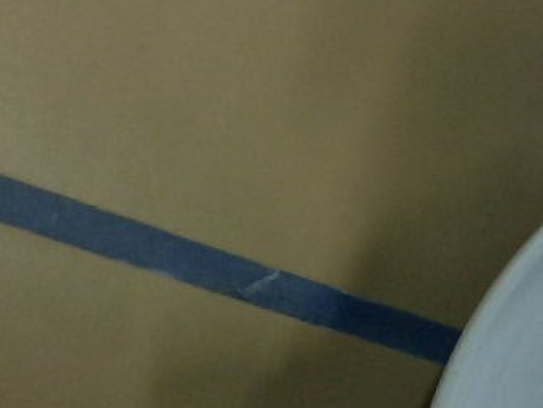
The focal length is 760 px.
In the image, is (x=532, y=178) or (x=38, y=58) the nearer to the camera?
(x=38, y=58)

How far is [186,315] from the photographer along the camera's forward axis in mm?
185

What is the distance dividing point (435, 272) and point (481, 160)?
1.21 inches

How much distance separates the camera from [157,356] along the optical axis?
185 millimetres

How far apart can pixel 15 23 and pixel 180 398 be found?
9.4 cm

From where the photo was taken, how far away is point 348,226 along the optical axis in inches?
7.36

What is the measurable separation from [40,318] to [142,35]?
0.069 m

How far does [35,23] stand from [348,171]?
0.256 feet

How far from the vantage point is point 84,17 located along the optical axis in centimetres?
17.0

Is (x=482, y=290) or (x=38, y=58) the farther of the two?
(x=482, y=290)

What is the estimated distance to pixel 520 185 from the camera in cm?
19.2

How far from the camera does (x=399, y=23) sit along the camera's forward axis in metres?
0.181

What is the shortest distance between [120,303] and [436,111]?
8.9 centimetres

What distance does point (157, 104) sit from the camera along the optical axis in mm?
176

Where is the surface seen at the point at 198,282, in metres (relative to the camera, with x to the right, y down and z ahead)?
(-0.017, 0.019, 0.184)

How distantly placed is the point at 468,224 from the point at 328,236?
0.037 m

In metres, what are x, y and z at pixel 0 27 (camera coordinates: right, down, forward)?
(-0.058, -0.038, 0.168)

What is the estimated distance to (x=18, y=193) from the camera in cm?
17.4

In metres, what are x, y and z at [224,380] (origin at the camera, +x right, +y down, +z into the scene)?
(-0.011, 0.043, 0.189)

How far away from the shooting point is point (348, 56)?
0.180 metres
